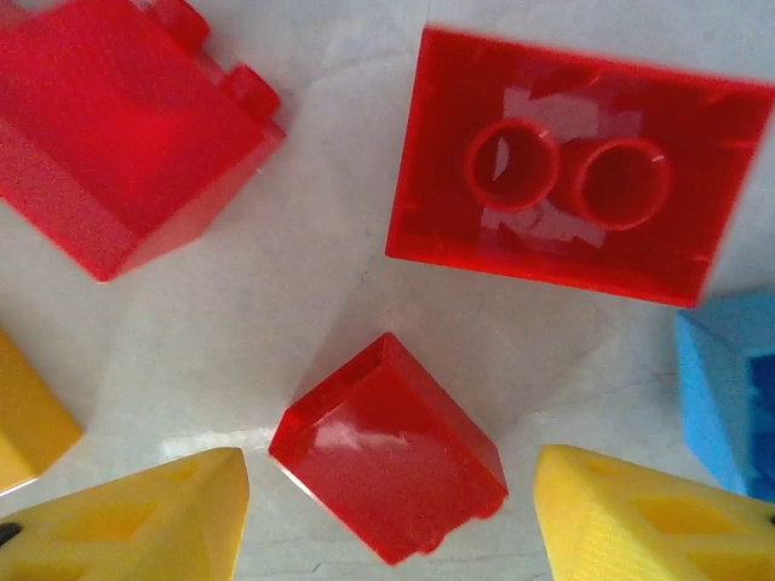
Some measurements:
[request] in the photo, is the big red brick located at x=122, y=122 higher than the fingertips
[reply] yes
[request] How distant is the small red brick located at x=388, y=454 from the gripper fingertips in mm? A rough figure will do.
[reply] 4
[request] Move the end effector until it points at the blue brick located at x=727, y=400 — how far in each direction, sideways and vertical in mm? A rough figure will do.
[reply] 56 to the right / 22 up
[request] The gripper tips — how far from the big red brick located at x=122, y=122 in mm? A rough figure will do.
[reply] 75
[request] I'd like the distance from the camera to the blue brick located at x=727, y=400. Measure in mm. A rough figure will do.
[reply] 78
